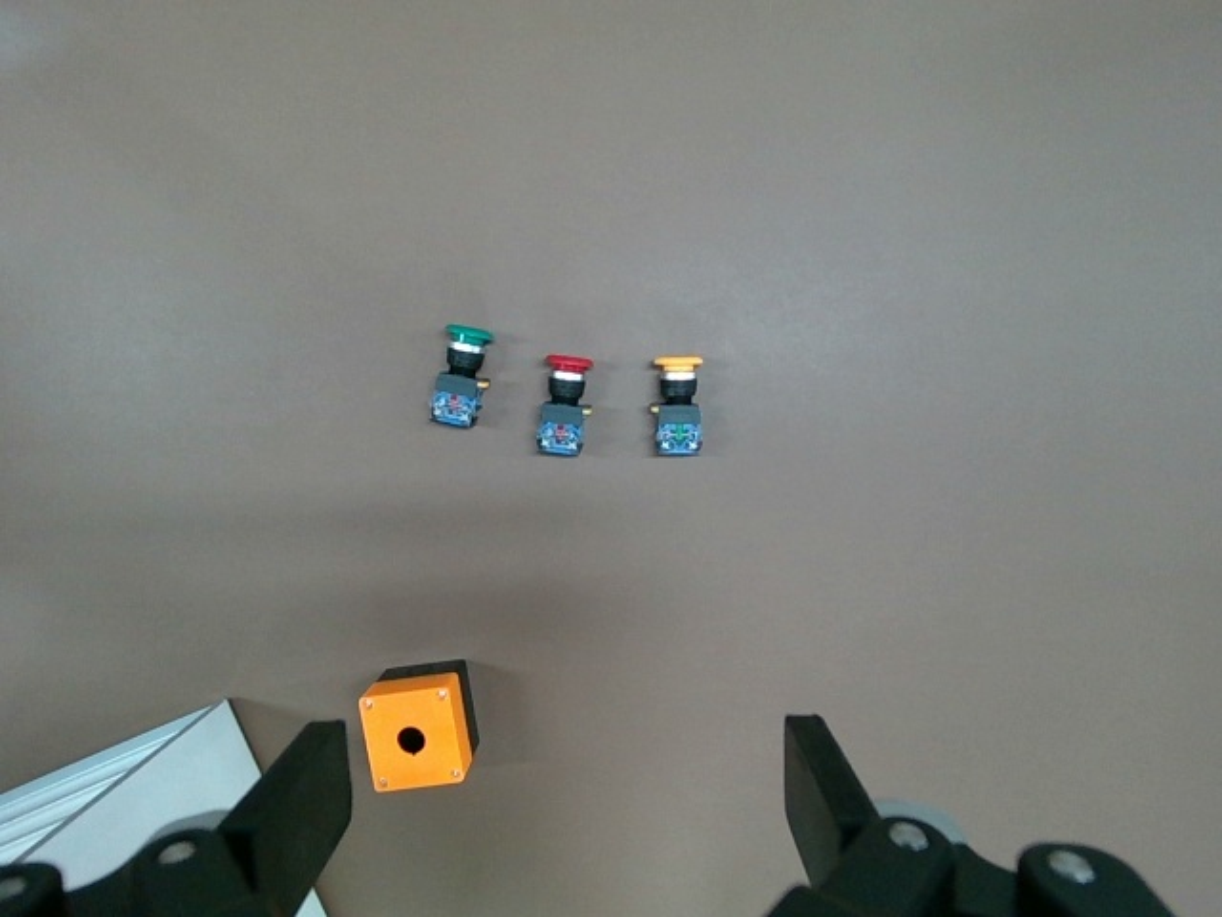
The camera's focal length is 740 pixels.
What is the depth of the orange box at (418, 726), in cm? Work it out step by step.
Real size ≈ 8.5 cm
Endpoints: (365, 735), (474, 718)
Apparent size = √((474 - 365)² + (735 - 718)²) = 110 px
Depth = focal length · real size / apparent size = 740 · 8.5 / 110 = 57.2 cm
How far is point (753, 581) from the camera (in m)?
0.616
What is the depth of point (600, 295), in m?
0.596
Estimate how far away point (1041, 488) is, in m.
0.603
